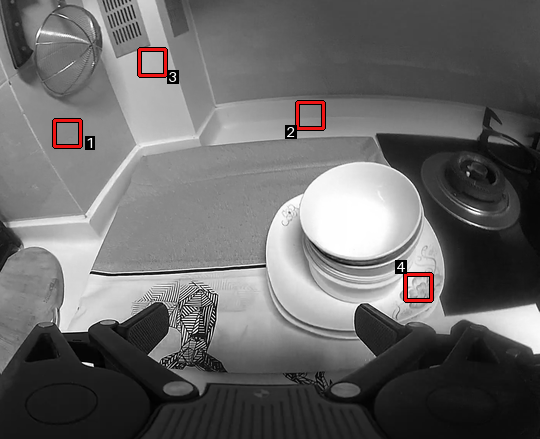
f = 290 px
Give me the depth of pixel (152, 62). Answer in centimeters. 44.2 centimeters
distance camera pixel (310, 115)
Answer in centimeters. 63.1 centimeters
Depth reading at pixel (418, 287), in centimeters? 28.1 centimeters
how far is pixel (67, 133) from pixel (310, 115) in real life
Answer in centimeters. 50.7 centimeters
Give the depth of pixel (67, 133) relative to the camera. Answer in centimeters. 37.1 centimeters
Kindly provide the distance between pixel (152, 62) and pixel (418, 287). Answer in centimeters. 55.2 centimeters
